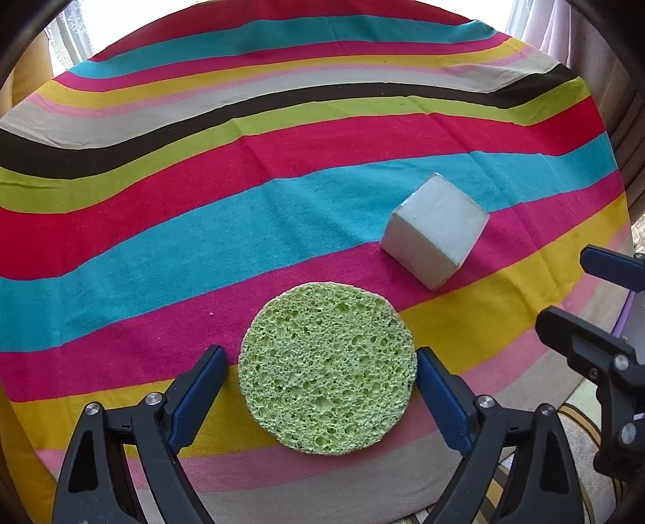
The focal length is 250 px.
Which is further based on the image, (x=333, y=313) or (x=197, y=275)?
(x=197, y=275)

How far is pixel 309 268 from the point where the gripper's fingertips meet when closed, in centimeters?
4.0

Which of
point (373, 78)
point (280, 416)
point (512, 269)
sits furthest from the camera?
point (373, 78)

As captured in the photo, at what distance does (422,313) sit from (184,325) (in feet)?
0.42

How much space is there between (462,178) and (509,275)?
8.4 cm

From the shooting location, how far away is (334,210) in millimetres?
145

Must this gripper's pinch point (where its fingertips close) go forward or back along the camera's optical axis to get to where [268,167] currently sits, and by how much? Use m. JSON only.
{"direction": "forward", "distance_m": 0.030}

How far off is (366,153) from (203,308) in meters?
0.15

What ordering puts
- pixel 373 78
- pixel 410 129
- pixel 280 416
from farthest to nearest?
pixel 373 78 → pixel 410 129 → pixel 280 416

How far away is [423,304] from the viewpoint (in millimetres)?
123

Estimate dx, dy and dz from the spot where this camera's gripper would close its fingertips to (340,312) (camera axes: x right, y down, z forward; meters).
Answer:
(0.010, -0.020, -0.023)

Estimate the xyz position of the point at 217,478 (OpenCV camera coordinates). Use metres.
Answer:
(-0.052, 0.103, 0.089)

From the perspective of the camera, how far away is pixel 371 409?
0.300 feet

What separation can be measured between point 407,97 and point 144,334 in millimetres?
329

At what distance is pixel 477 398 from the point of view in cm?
6.8

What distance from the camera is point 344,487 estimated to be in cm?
8.9

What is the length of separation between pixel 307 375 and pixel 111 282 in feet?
0.49

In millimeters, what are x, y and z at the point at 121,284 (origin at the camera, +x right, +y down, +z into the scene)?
(-133, 4, 129)

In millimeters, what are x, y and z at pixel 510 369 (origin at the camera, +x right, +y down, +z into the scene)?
(114, 53, 107)

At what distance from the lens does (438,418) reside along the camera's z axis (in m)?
0.08

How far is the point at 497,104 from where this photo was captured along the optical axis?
23.9 cm

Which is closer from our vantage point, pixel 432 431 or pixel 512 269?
pixel 432 431

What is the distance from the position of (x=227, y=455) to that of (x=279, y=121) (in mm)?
246

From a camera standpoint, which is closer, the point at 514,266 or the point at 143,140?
the point at 514,266

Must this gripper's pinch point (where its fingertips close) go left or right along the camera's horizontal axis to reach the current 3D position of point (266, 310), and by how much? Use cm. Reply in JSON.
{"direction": "left", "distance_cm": 2.3}

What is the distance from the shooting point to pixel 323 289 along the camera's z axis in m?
0.11

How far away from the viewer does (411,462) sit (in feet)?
0.30
